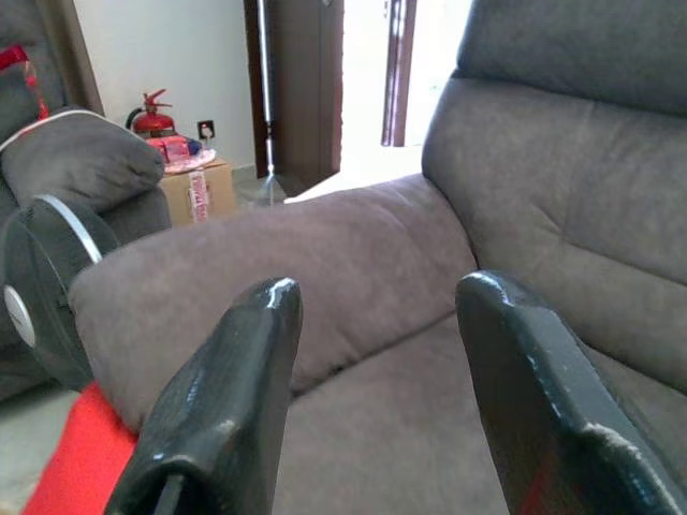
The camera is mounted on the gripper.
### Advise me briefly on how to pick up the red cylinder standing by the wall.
Keep it upright; avoid squeezing the lever.

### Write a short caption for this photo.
Gripper facing a grey upholstered recliner

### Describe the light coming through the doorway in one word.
Bright

### How far off is pixel (681,70) from whoever took this picture?
20.8 in.

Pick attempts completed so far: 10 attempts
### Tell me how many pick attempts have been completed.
10 attempts have been completed so far.

